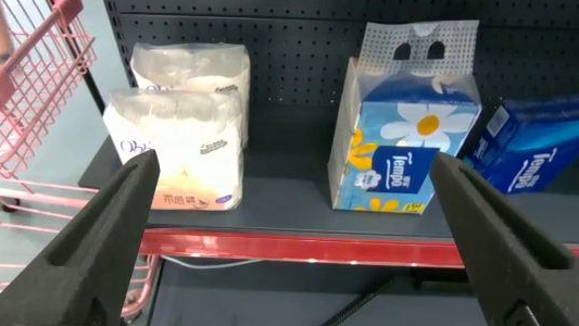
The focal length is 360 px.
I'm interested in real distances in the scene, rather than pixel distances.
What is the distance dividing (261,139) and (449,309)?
24.68 inches

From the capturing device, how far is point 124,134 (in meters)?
0.416

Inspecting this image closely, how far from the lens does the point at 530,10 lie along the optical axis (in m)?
0.577

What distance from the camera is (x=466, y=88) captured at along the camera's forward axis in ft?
1.355

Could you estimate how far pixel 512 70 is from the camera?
25.54 inches

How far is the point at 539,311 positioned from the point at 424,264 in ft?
1.583

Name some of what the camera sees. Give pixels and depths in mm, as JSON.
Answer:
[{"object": "blue box", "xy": [539, 142], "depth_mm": 494}]

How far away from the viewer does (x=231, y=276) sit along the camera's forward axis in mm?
866

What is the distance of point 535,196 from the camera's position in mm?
593

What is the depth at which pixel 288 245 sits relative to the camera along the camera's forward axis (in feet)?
1.641

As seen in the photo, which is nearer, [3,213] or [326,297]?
[326,297]

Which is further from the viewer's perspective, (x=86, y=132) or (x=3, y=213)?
(x=86, y=132)

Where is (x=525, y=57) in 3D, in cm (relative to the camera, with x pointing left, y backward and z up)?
(-39.8, -63.3, 17.9)

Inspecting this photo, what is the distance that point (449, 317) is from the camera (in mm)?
846

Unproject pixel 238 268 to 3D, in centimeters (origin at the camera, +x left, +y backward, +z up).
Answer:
(12.8, -88.3, -26.7)

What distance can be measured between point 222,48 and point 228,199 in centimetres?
21.6

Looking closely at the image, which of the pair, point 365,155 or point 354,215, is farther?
point 354,215
